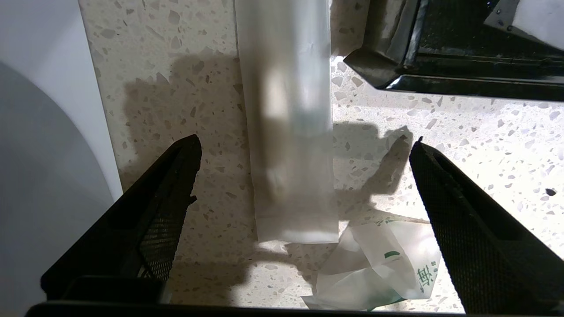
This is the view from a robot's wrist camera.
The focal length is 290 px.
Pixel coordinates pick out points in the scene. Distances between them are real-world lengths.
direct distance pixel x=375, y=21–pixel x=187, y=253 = 146 mm
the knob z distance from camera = not in frame
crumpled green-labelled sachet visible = YES
